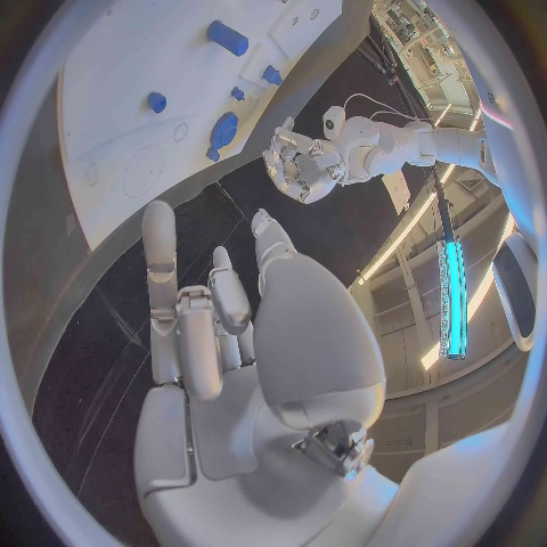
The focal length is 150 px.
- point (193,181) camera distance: 280 mm.
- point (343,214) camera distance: 952 mm.
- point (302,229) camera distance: 1003 mm.
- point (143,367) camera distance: 525 mm.
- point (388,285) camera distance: 2511 mm.
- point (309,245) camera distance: 1038 mm.
